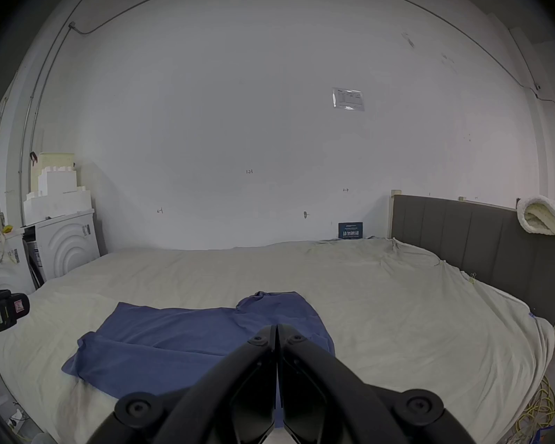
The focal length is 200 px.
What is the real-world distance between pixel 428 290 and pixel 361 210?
2.671 ft

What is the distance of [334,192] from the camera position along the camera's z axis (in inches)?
48.87

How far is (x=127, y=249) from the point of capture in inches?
46.76

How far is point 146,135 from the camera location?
113.9 centimetres

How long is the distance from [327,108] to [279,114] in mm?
324

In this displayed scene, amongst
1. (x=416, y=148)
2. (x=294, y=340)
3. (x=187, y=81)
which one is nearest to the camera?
(x=294, y=340)

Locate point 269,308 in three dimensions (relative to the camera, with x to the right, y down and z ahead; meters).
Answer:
(-0.022, 0.232, 0.497)

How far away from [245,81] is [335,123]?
658 millimetres

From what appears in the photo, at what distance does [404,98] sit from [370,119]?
410 millimetres

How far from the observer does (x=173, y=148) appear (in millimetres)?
1167

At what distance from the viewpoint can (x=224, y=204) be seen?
4.048 ft

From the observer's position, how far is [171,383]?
255 millimetres

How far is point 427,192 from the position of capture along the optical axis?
4.096ft

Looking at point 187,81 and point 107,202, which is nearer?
point 187,81

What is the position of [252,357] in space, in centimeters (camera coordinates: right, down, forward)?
(-1.1, 5.4, 6.7)

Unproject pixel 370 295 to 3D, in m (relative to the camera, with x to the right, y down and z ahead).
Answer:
(0.298, 0.228, 0.554)

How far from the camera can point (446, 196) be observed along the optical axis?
125.4cm

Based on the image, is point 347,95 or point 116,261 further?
point 347,95

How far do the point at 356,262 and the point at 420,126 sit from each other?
125.2cm

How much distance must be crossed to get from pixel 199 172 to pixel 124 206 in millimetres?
681

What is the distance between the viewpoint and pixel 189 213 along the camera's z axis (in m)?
1.24

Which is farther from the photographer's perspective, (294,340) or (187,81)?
(187,81)

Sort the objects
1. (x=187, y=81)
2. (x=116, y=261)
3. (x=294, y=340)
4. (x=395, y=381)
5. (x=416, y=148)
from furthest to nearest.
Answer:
1. (x=416, y=148)
2. (x=187, y=81)
3. (x=116, y=261)
4. (x=395, y=381)
5. (x=294, y=340)
